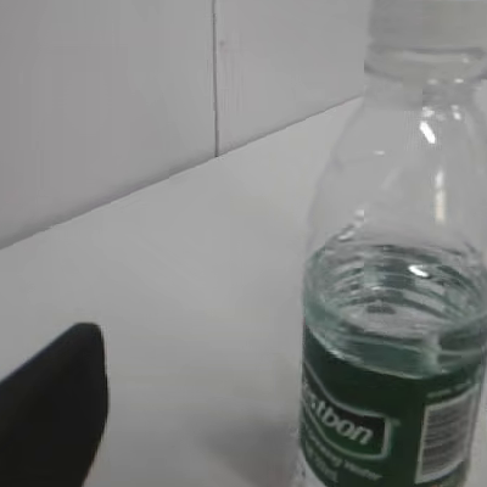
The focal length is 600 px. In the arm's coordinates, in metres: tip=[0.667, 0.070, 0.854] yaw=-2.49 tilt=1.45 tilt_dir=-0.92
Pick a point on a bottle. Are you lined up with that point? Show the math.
Bottle: at (401, 318)
Spot straight below the gripper: below the image
Offset right in the image ≈ 0.028 m
Offset up in the image ≈ 0.040 m
Image right, in the arm's axes = (cos(yaw), sin(yaw)) = (cos(-2.49), sin(-2.49)) = (-0.795, -0.606)
Image up, in the arm's axes = (-sin(yaw), cos(yaw)) = (0.606, -0.795)
Move = offset right · image right + offset up · image up = 0.028 · (-0.795, -0.606) + 0.040 · (0.606, -0.795) = (0.002, -0.049) m
Target = tip + move = (0.667, 0.070) + (0.002, -0.049) = (0.669, 0.021) m
Length of the move = √(0.002² + (-0.049)²) = 0.049 m
Lined up (within 0.02 m)? 0.049 ≥ 0.02, so no
